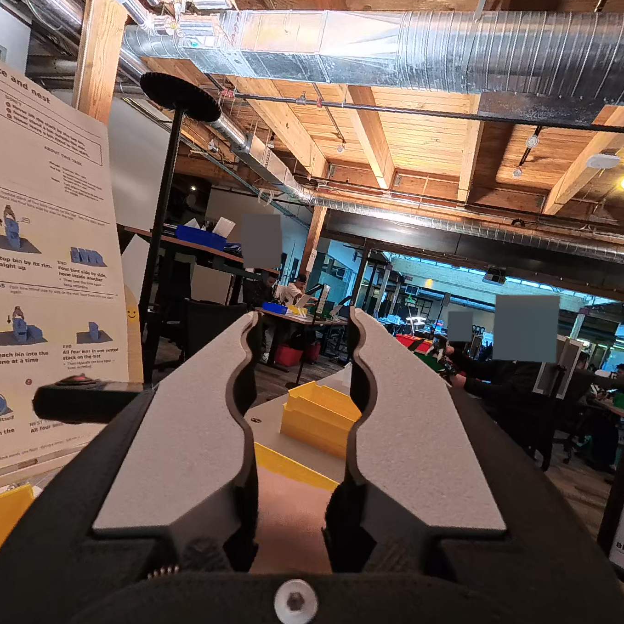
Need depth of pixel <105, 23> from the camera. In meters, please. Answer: 2.726m.
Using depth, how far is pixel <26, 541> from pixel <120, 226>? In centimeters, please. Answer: 316.7cm.
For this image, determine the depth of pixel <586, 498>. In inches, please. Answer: 120.6in.
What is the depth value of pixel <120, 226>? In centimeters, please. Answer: 283.3cm.
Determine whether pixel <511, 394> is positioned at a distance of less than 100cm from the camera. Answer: No.
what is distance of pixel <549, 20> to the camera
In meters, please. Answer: 2.145m.
